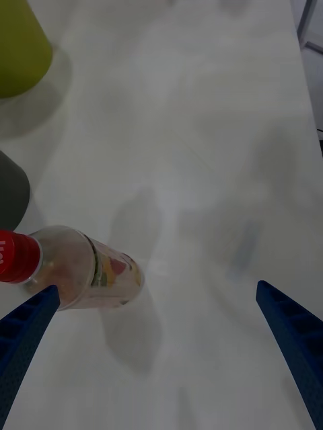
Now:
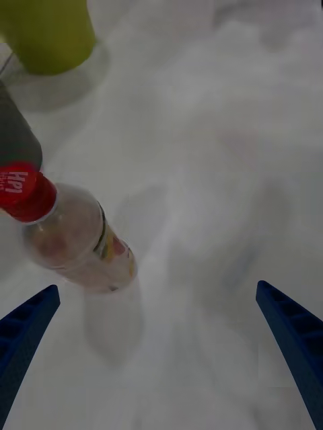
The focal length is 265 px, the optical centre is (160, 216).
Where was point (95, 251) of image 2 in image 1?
[93, 285]
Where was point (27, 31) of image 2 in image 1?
out of view
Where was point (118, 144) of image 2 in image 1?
[98, 153]
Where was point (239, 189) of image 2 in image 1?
[227, 175]
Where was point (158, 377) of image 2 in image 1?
[184, 374]
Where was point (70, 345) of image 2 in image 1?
[97, 360]
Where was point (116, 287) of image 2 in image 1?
[127, 300]
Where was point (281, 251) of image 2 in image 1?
[280, 230]
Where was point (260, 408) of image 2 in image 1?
[285, 385]
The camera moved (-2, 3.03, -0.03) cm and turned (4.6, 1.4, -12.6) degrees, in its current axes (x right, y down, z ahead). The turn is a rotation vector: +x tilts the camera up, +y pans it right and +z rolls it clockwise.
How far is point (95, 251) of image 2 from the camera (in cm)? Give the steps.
Same point in image 1: (93, 285)
Lens distortion: small
With the camera's turn undone = (93, 285) rotated by (-4.6, -1.4, 12.6) degrees = (68, 291)
Parallax in y = 291 - 251 = 40 px
Pixels from centre = 291 - 216 = 75 px
Depth = (focal length * move down - pixels from centre * move ahead) / parallax = (265 * 3.03 - 75 * (-0.03)) / 40 = (802.95 - (-2.25)) / 40 = 805.2 / 40 = 20.1 cm
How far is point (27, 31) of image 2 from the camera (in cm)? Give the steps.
Same point in image 1: out of view, so can't triangulate
Estimated depth ≈ 42.3 cm
